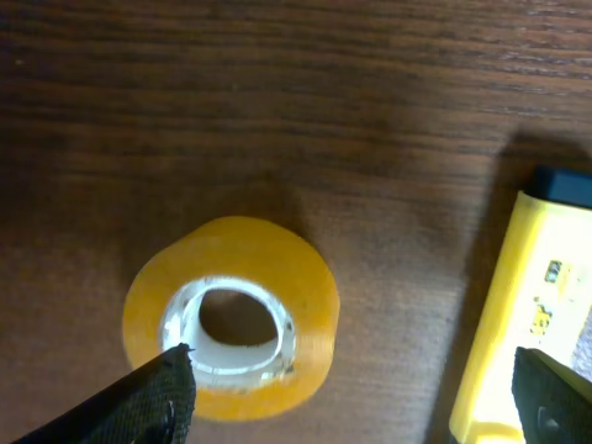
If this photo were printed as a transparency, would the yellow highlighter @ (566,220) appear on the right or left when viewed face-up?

Right

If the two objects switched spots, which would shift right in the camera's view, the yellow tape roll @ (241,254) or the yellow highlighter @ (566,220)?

The yellow tape roll

